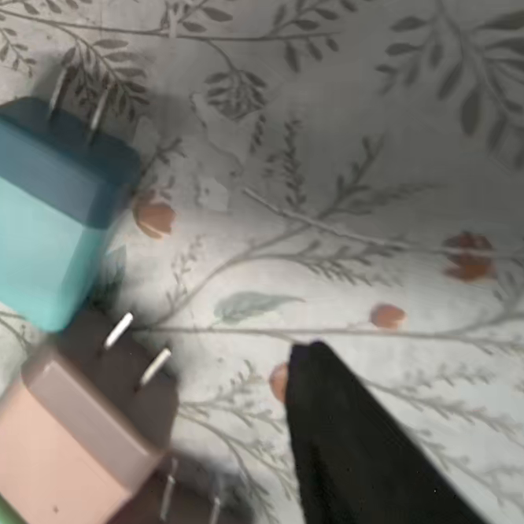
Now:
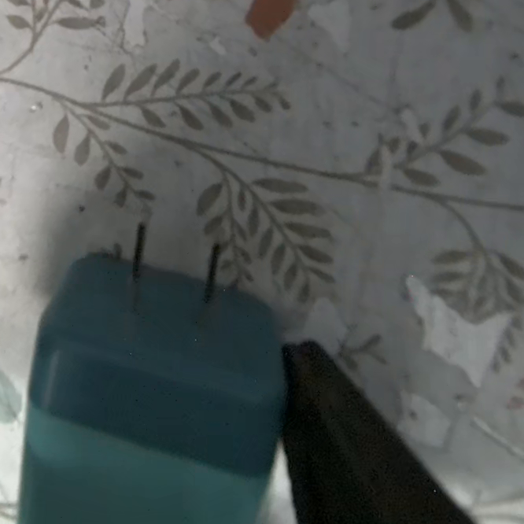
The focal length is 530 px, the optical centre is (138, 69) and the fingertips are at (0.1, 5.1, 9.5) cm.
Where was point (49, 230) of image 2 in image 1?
out of view
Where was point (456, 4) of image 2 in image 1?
out of view
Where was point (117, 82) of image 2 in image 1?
out of view
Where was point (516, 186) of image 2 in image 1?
[250, 25]
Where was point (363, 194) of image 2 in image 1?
[161, 43]
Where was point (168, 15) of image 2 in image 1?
out of view
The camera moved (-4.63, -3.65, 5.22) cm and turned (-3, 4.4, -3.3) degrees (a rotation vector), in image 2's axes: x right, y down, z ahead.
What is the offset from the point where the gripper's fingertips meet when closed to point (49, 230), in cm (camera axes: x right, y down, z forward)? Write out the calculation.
Same point in image 1: out of view, so can't triangulate
Estimated depth: about 11.1 cm
Right of the camera: about -1.9 cm
Down from the camera: about 3.1 cm
From the fingertips = (right, down, depth) - fingertips = (-1.9, 3.1, 11.1) - (0.1, 5.1, 9.5) = (-2.0, -2.0, 1.6) cm
Between the fingers? no
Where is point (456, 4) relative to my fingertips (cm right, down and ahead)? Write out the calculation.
Same point in image 1: out of view, so can't triangulate
Estimated depth: about 9.2 cm
Right of the camera = (x - centre x) * depth / focal length = (456 - 138) * 9.2 / 530 = 5.5 cm
Down from the camera = (y - centre y) * depth / focal length = (4 - 69) * 9.2 / 530 = -1.1 cm
From the fingertips = (right, down, depth) - fingertips = (5.5, -1.1, 9.2) - (0.1, 5.1, 9.5) = (5.4, -6.2, -0.3) cm
Between the fingers? no
